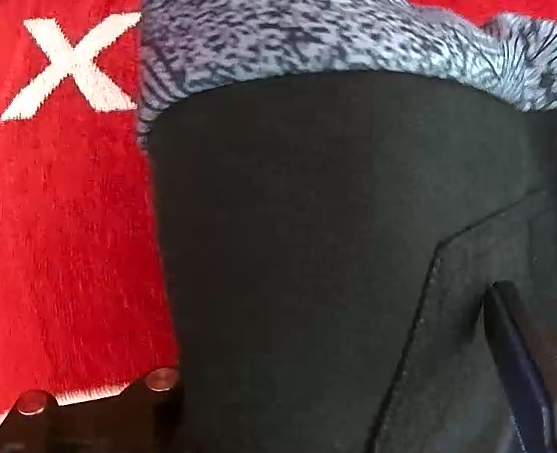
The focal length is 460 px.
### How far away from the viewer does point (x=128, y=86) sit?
19.0 centimetres.

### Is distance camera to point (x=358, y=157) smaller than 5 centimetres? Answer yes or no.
No.

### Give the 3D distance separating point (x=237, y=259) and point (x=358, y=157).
3.1 centimetres.

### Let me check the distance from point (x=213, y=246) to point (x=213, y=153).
1.9 centimetres.

